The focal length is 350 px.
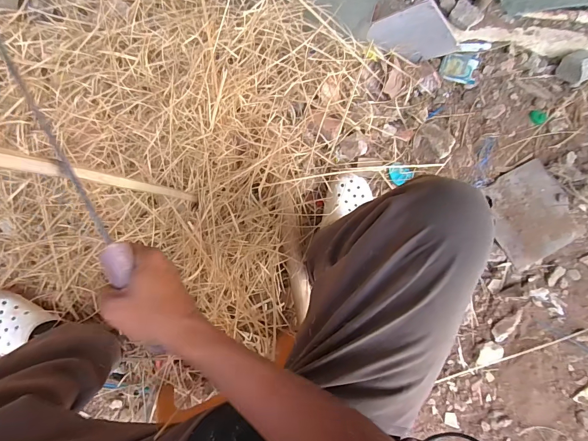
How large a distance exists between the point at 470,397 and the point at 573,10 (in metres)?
1.001

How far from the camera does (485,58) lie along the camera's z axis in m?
0.921

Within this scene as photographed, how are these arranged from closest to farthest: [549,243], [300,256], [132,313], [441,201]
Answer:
[132,313], [441,201], [300,256], [549,243]

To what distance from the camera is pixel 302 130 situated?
75.8 centimetres

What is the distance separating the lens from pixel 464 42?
2.999ft

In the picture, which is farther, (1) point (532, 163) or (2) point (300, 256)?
(1) point (532, 163)

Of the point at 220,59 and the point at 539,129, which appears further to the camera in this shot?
the point at 539,129

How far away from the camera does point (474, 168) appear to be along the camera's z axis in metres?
0.906

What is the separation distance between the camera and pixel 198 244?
28.11 inches

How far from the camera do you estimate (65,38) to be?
73.1 centimetres

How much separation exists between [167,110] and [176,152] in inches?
3.41

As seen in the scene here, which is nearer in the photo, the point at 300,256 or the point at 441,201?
the point at 441,201

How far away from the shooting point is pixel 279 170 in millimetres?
717

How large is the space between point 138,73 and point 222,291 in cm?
49.9

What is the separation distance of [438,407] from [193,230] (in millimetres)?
668

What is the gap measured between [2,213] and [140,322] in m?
0.638

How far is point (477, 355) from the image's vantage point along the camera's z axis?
32.84 inches

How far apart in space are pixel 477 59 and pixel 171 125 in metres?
0.774

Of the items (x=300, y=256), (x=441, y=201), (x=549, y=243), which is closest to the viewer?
(x=441, y=201)

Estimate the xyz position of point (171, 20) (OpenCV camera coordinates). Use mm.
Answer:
(-273, -442, 735)

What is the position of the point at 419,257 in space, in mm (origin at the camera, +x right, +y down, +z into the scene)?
(125, 38, 366)

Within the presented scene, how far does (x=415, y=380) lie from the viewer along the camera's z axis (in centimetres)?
40.0

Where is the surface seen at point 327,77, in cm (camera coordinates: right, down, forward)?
(7.1, -32.4, 79.1)
